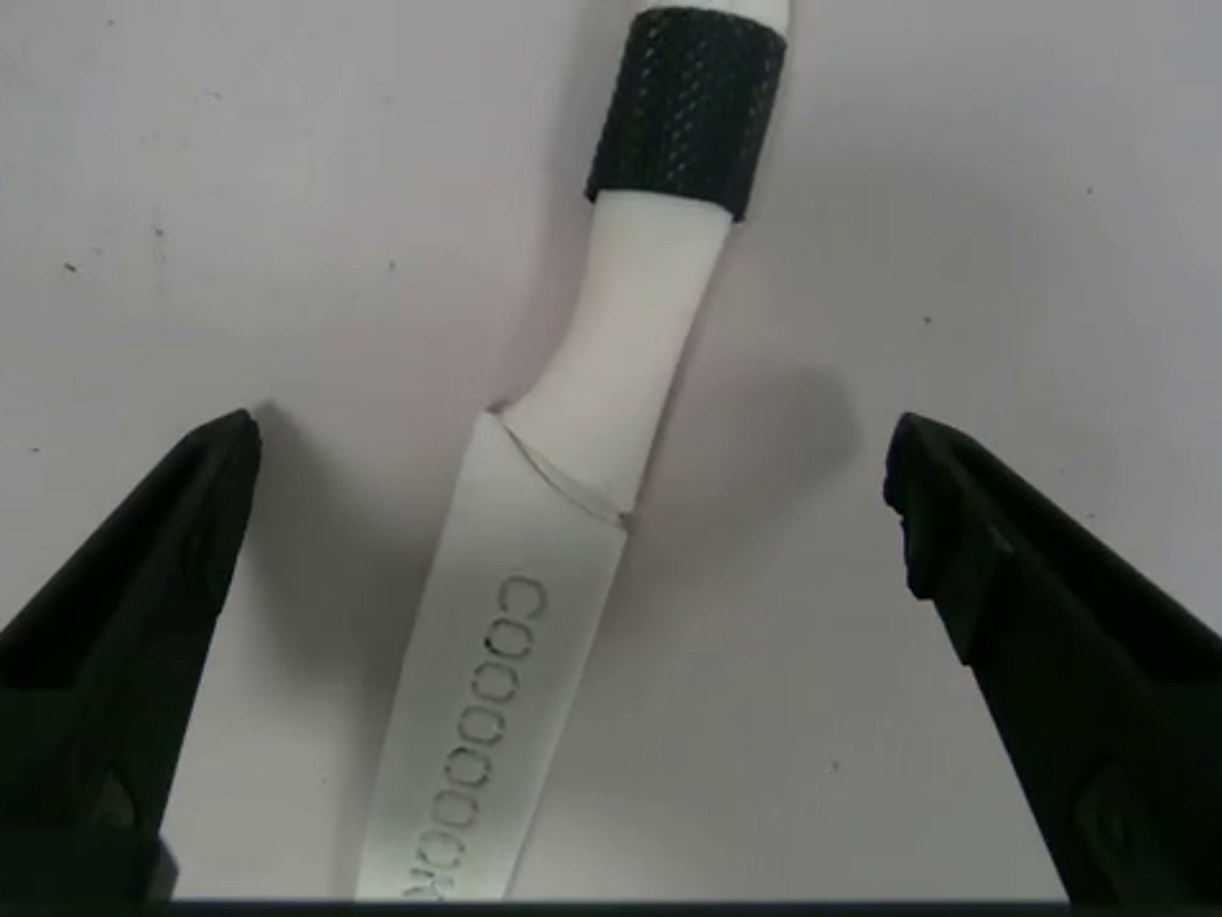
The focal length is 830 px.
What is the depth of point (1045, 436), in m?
0.13
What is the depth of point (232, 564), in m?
0.11
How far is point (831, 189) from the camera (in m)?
0.12
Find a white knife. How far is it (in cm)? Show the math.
Pixel: (533, 538)
Opposite edges: (483, 418), (641, 473)
Apparent span = √((641 - 483)² + (473 - 418)²) = 167 px
Actual span ≈ 2.4 cm
Depth = focal length × actual span / apparent span = 830 × 2.4 / 167 = 11.9 cm
